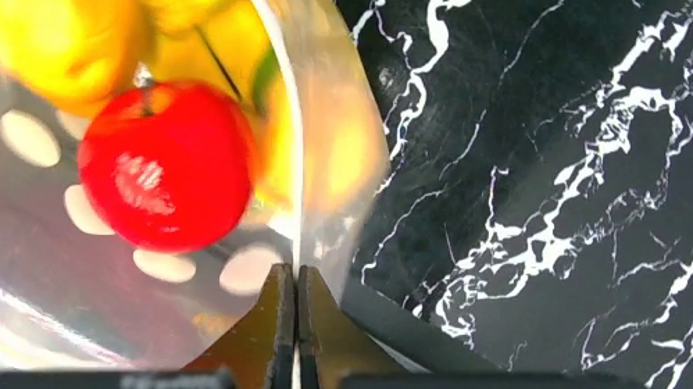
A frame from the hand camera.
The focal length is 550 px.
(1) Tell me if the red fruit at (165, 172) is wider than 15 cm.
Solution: no
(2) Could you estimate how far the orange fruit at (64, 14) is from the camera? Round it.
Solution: The estimated depth of the orange fruit at (64, 14) from the camera is 21 cm.
